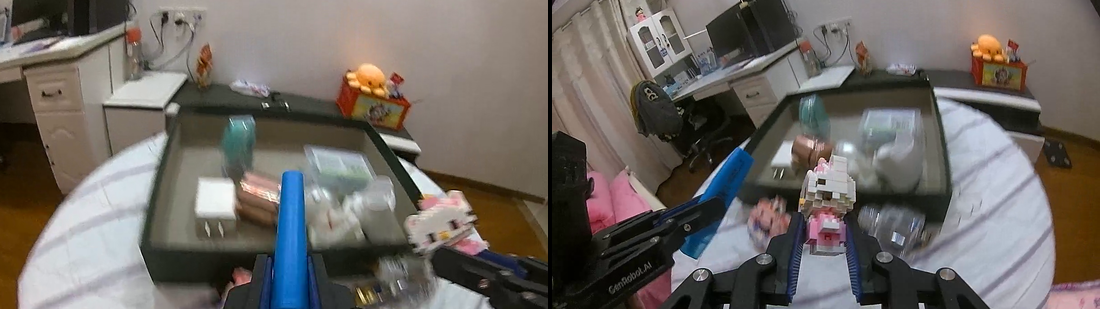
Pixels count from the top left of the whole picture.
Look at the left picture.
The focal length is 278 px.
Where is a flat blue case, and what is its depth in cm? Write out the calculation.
Location: (290, 254)
Endpoints: (272, 275), (307, 278)
Apparent size = sqrt((307 - 272)^2 + (278 - 275)^2) = 35 px
Real size: about 1.5 cm
Distance from the camera = focal length * real size / apparent size = 278 * 1.5 / 35 = 11.9 cm
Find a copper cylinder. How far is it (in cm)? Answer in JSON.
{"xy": [256, 200], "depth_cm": 25.8}
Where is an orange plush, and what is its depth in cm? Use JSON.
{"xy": [367, 74], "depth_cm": 116.0}
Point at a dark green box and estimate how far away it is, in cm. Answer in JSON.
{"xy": [171, 250], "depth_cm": 18.2}
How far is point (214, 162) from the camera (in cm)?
34.7
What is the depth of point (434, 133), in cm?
160.6
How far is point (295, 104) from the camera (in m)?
1.304
